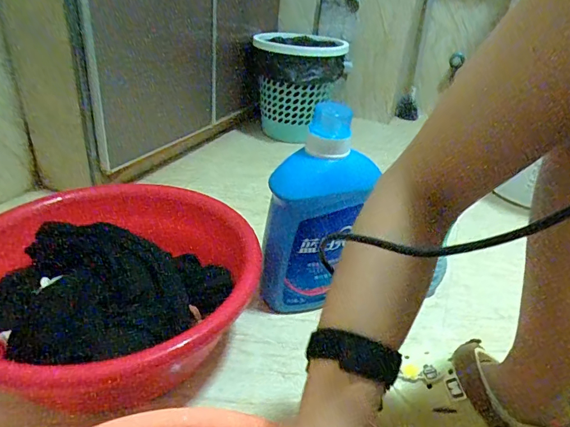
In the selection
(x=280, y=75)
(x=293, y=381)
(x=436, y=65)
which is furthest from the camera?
(x=436, y=65)

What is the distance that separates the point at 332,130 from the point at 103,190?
340 mm

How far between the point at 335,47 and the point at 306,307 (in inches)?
26.93

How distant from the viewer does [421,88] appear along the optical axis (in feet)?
4.762

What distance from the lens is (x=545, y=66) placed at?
0.285 m

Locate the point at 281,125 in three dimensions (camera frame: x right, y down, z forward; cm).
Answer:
(-1.0, -24.1, 111.5)

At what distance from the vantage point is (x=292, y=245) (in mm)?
548

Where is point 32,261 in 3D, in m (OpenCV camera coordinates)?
(-0.331, 0.063, 0.536)

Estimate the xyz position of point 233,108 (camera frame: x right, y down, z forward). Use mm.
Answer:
(-137, -276, 1078)

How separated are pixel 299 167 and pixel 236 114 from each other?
2.061 feet

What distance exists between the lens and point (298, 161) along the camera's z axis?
54.4 centimetres

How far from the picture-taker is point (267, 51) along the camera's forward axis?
1.005 meters

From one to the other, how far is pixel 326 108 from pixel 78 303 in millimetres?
403

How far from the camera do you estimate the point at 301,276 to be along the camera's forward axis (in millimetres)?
582

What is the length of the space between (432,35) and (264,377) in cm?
132.7

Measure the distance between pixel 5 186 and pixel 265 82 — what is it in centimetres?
62.0

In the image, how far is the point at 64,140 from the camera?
2.566ft

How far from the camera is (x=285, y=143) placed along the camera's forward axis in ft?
3.678

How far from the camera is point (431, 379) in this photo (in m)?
0.453

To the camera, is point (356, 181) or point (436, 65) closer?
point (356, 181)

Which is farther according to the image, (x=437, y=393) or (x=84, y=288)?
(x=84, y=288)

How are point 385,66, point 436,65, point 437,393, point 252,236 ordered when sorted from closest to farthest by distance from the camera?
point 437,393 → point 252,236 → point 385,66 → point 436,65

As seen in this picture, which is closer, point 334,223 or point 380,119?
point 334,223
